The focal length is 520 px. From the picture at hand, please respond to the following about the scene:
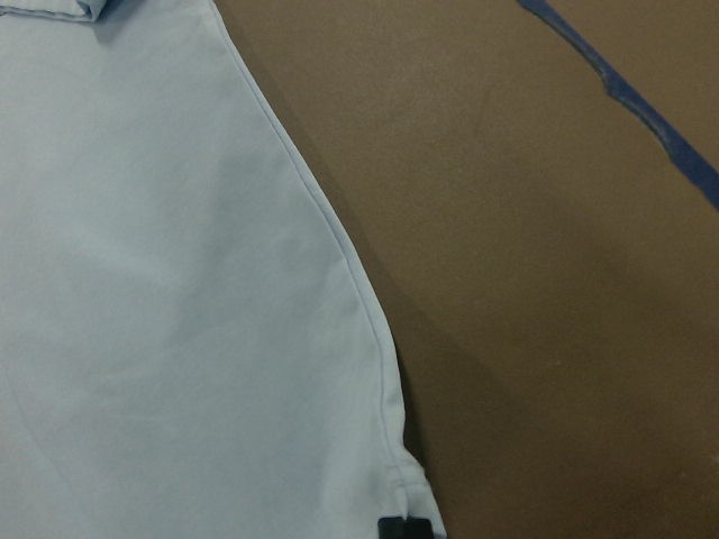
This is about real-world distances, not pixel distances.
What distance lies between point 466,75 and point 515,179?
6.1 cm

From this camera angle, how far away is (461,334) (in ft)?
0.701

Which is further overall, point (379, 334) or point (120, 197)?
point (120, 197)

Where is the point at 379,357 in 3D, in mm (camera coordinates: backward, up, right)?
(-219, -38, 8)

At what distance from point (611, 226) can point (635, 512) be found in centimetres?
10.6

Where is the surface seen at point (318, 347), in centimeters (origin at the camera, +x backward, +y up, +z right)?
(-22.9, -3.5, -1.9)

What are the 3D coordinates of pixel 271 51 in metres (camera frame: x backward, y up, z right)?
(-0.293, 0.122, -0.051)

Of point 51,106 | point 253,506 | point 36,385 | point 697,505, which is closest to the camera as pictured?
point 697,505

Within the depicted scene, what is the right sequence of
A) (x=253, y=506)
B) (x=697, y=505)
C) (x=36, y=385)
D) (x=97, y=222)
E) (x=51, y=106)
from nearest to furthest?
(x=697, y=505), (x=253, y=506), (x=36, y=385), (x=97, y=222), (x=51, y=106)

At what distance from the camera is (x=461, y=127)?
243 millimetres

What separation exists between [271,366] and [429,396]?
7.2 cm

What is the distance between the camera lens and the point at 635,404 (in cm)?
18.8

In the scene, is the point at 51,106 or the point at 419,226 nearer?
the point at 419,226

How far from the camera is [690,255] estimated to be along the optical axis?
0.198 meters

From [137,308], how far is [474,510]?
185 mm

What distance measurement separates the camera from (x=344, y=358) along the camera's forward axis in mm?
224

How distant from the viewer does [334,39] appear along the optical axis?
282mm

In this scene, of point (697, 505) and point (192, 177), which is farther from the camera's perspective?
point (192, 177)

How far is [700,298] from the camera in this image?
192 millimetres

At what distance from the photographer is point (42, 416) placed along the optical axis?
262 millimetres

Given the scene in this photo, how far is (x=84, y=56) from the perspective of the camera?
0.340 meters

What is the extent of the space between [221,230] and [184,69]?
0.114 metres

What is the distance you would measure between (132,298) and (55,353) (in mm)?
51
